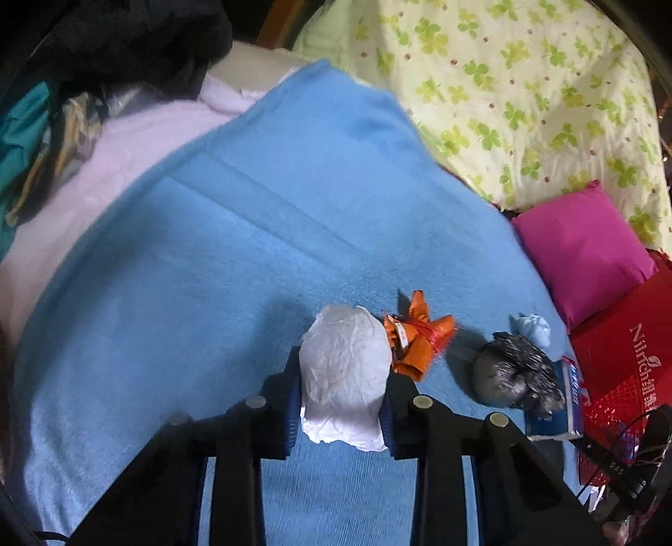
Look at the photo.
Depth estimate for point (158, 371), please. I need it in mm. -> Point (158, 371) sits about 102 mm away.
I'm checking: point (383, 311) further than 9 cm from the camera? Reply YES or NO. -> YES
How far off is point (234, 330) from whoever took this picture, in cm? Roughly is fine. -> Approximately 13 cm.
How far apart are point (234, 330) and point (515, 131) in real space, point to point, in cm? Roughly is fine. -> approx 102 cm
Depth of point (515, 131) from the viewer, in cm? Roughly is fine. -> About 62 cm from the camera.
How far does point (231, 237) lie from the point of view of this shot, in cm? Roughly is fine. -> Depth: 16 cm.
